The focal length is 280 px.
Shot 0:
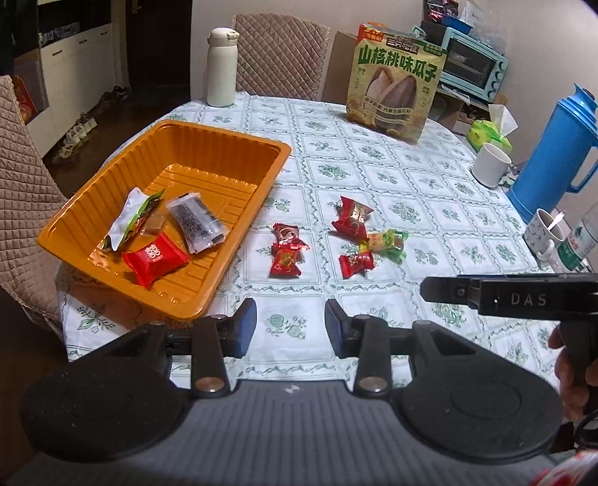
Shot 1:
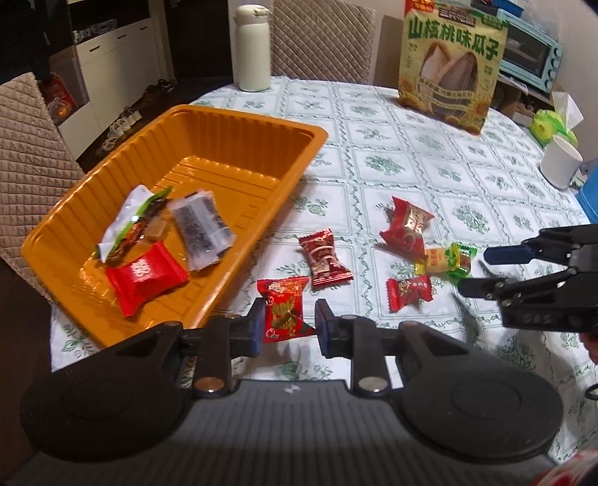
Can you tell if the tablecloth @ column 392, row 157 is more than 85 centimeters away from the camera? Nope.
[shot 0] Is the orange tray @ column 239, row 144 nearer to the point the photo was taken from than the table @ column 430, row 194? Yep.
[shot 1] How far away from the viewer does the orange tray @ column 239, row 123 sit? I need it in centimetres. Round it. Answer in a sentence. Its depth is about 30 centimeters.
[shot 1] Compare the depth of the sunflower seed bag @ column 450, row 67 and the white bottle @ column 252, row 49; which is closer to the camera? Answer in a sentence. I'd say the sunflower seed bag.
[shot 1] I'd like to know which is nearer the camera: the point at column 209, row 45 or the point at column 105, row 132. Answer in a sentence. That would be the point at column 105, row 132.
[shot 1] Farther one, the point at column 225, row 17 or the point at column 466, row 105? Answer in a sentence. The point at column 225, row 17 is farther.
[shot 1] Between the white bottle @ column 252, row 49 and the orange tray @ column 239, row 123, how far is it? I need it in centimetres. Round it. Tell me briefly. About 27 centimeters, straight-line.
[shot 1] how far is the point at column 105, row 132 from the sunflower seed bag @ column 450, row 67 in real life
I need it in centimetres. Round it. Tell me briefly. Around 241 centimeters.
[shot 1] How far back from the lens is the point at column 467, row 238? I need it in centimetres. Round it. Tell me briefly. Maybe 27 centimeters.
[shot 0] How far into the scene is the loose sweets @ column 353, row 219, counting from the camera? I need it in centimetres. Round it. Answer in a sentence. The camera is 34 centimeters from the loose sweets @ column 353, row 219.
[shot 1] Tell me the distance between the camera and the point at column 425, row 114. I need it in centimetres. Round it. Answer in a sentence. The depth is 47 centimeters.
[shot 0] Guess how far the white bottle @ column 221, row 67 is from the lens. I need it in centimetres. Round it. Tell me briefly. Roughly 51 centimeters.
